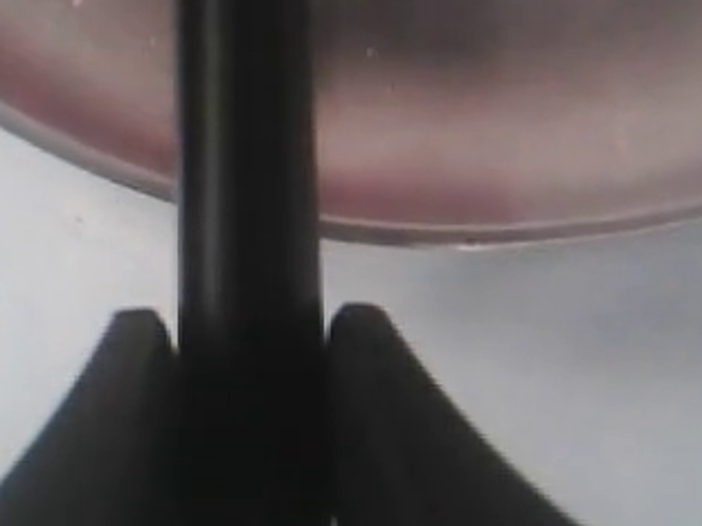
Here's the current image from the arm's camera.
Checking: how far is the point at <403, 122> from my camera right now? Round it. 16 centimeters.
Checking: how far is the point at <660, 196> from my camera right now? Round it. 16 centimeters.
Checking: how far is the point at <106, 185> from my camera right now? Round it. 18 centimeters.
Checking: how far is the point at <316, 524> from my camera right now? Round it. 12 centimeters.
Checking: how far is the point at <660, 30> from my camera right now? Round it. 16 centimeters.
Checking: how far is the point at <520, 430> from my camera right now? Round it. 19 centimeters.
